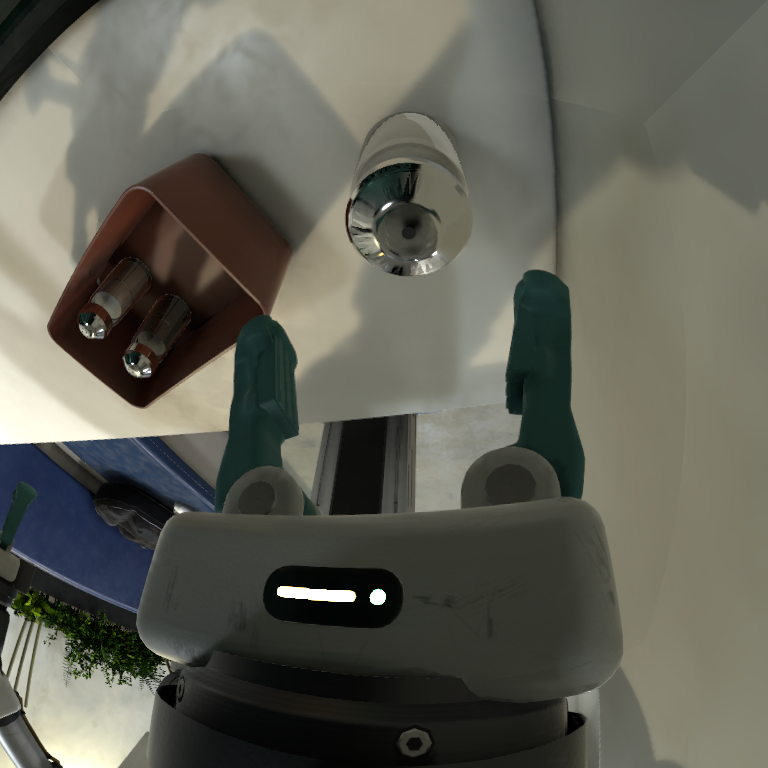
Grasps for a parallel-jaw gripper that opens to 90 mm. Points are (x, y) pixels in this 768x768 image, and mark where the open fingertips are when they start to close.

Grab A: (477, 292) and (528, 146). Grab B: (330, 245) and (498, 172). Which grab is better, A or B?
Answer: B

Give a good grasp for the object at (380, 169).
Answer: [[328, 205], [490, 209]]

